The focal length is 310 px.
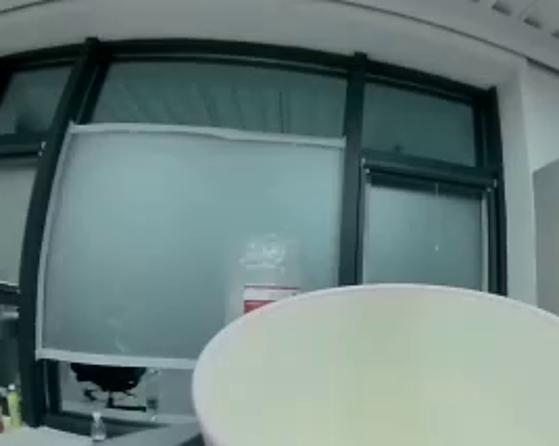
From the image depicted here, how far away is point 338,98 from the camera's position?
1846 millimetres

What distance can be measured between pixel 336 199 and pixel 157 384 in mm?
1312

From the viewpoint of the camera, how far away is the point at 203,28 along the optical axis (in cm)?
175.9

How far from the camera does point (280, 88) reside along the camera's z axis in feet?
6.137

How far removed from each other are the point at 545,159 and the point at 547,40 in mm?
881

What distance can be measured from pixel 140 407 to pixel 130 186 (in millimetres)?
1104

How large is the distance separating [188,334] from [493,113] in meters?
2.171

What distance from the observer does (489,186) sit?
1546 millimetres

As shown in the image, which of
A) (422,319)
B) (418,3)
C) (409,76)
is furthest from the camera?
(409,76)

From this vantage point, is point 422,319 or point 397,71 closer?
point 422,319

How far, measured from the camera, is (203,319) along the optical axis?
1.542 m

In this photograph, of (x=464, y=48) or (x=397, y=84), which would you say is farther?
(x=397, y=84)

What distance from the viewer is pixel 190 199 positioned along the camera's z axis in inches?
65.62

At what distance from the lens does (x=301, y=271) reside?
41.07 inches

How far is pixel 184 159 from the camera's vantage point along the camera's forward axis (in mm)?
1713

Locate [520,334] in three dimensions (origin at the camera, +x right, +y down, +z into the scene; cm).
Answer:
(6.1, 2.9, 6.2)

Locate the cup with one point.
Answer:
(405, 444)

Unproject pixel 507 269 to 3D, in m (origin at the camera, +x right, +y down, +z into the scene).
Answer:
(1.236, 0.239, 1.410)
